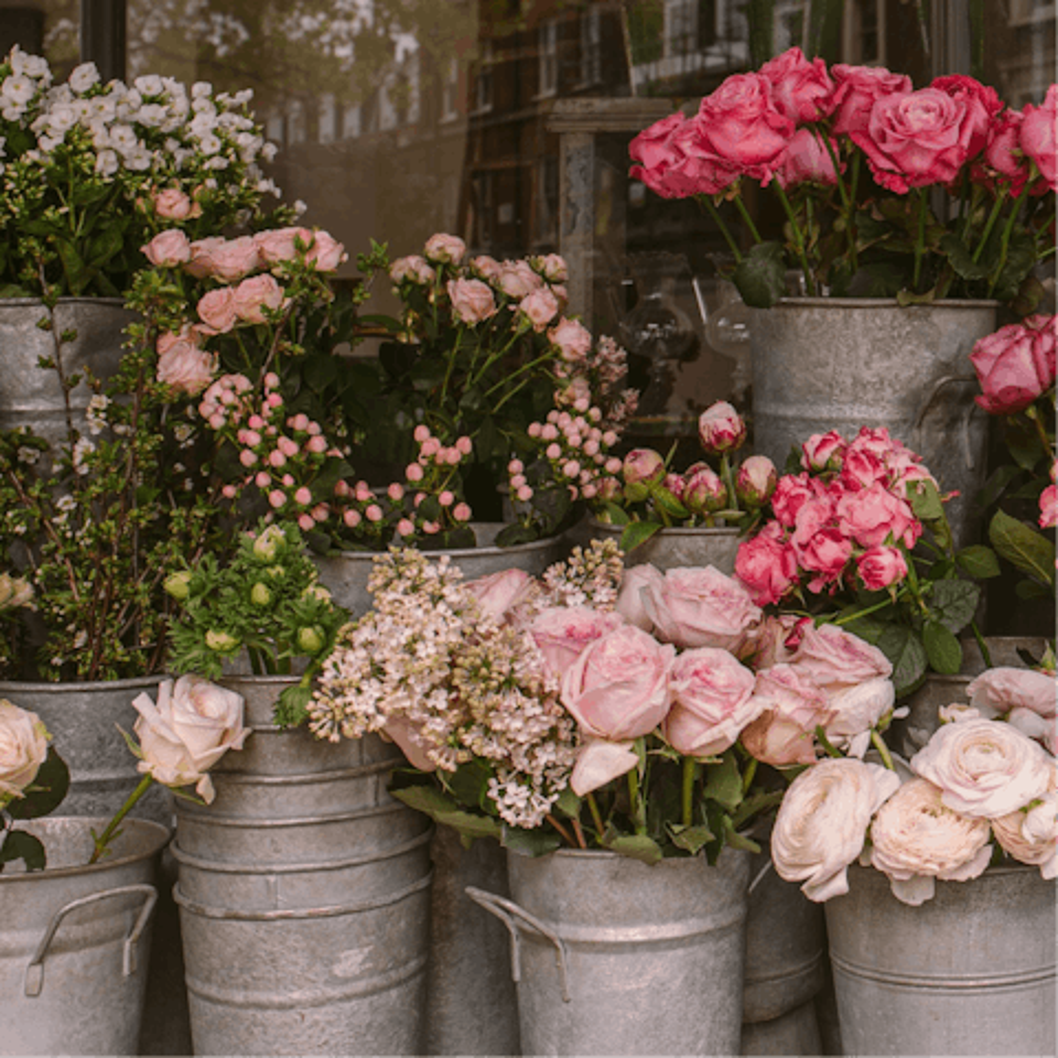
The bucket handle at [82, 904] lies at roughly 1.6 meters from the camera.
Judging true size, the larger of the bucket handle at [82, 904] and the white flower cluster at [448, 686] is the white flower cluster.
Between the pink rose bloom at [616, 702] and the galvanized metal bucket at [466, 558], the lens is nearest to the pink rose bloom.
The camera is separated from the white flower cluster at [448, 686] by 1.6 meters.
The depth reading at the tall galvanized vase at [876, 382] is 1.8 meters.
